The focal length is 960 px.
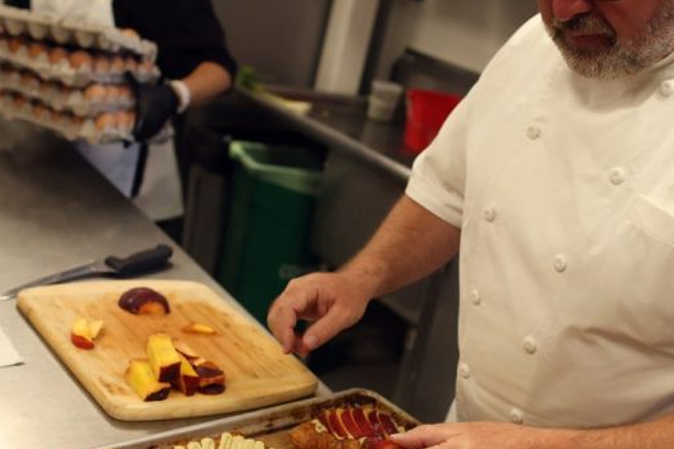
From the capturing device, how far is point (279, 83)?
4507mm

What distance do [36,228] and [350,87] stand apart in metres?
2.52

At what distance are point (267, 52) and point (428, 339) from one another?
1.83m

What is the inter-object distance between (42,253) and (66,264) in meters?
0.07

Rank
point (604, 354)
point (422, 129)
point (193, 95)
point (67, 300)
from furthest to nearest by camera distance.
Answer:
point (422, 129) > point (193, 95) > point (67, 300) > point (604, 354)

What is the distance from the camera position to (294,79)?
4.60m

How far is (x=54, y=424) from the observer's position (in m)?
1.49

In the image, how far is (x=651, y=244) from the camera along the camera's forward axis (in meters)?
1.38

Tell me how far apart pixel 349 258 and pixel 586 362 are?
7.20 feet

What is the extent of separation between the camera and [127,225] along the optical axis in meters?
2.38

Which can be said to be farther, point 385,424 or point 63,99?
point 63,99

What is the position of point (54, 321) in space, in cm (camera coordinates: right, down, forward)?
(-50, 17, 176)

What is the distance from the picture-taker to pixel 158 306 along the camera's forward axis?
6.12 ft

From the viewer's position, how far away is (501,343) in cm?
159

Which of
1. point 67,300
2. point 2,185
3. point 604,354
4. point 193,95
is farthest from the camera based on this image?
point 193,95

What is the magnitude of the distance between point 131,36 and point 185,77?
598 mm

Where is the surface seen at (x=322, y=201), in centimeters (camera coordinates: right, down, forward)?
(-5, -9, 381)

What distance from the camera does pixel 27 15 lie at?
7.97 feet

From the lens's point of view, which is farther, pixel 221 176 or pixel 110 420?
pixel 221 176

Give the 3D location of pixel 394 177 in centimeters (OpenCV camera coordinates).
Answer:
(20, -16, 337)

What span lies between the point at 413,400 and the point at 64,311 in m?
1.73

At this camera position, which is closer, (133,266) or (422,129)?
(133,266)

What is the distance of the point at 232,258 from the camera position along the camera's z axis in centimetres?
397
